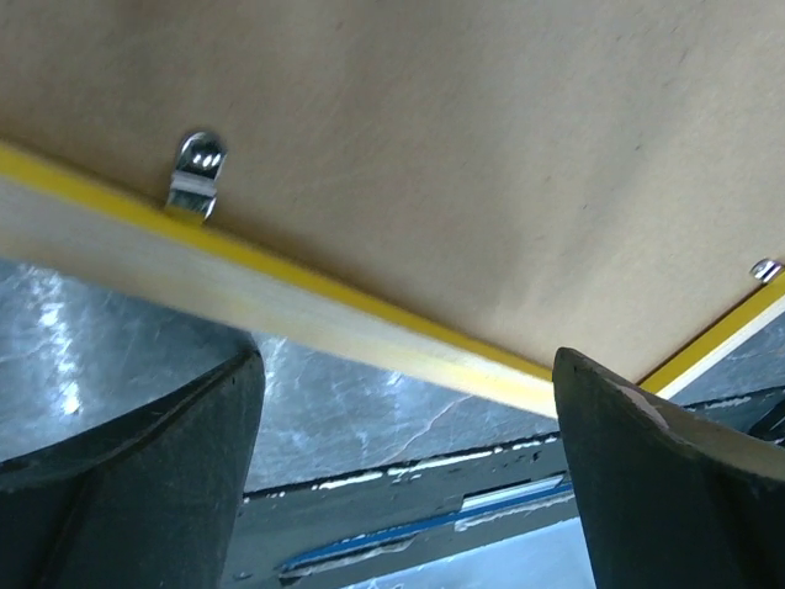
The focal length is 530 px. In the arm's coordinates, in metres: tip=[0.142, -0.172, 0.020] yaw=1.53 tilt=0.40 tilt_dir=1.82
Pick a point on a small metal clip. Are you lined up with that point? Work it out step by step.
Small metal clip: at (202, 152)
Going straight down, the gripper lands at: (397, 344)
Offset right in the picture ≈ -0.036 m
Offset up in the picture ≈ 0.067 m
Picture right, in the arm's axes = (cos(yaw), sin(yaw)) = (cos(1.53), sin(1.53)) = (0.041, 0.999)
Picture up, in the arm's axes = (-sin(yaw), cos(yaw)) = (-0.999, 0.041)
Move = offset right * picture right + offset up * picture up = -0.036 * (0.041, 0.999) + 0.067 * (-0.999, 0.041) = (-0.068, -0.033) m
Target = tip + move = (0.142, -0.172) + (-0.068, -0.033) = (0.074, -0.205) m
Distance to move = sqrt((-0.068)^2 + (-0.033)^2) = 0.076 m
Lined up (within 0.02 m)? 0.076 >= 0.02, so no
